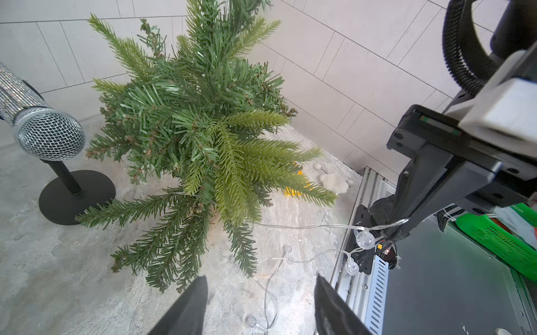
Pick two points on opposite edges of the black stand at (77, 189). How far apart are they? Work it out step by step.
Actual size ≈ 11.2 cm
Edges: (74, 224), (79, 170)
Size in pixels = sqrt((79 - 74)^2 + (224 - 170)^2) = 54 px
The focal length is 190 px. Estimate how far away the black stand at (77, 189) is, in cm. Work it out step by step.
Depth = focal length * actual size / size in pixels = 190 * 11.2 / 54 = 39.4 cm
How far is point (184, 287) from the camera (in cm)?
22.2
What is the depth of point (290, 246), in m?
0.436
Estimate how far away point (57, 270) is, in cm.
30.4
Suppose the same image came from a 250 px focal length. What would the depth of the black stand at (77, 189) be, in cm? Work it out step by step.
Depth = focal length * actual size / size in pixels = 250 * 11.2 / 54 = 51.9 cm
